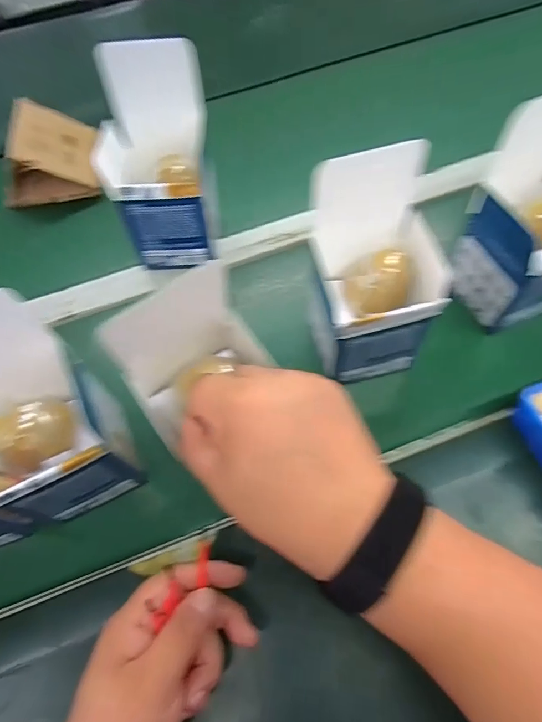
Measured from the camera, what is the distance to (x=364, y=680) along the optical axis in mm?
328

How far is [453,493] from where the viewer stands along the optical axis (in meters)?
0.358

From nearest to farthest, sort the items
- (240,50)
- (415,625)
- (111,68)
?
(415,625), (111,68), (240,50)

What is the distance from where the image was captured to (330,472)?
0.689 feet

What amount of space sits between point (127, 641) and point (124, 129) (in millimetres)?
436

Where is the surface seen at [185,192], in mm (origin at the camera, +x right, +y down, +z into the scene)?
(-79, -156, 404)

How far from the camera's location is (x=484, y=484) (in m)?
0.362

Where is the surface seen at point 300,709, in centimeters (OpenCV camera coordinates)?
(2.1, 25.2, 31.4)

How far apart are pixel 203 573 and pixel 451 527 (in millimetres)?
168

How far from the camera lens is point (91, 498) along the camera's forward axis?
352 mm

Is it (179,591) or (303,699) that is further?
(303,699)

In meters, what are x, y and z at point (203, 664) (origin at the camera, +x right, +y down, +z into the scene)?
(-0.044, 0.198, 0.284)

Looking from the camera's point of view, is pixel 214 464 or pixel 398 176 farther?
pixel 398 176

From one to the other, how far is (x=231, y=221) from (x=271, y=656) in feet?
2.868

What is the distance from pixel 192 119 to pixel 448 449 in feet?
1.288

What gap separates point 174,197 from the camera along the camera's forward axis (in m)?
0.408

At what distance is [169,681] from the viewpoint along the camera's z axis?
0.828 feet

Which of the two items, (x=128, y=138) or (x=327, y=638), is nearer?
(x=327, y=638)

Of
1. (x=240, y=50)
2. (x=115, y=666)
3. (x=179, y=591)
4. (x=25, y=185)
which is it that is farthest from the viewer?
(x=240, y=50)

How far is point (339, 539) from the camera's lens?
203mm

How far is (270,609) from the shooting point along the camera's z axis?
0.340 m

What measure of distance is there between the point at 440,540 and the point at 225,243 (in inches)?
15.36

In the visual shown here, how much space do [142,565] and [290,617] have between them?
124 mm
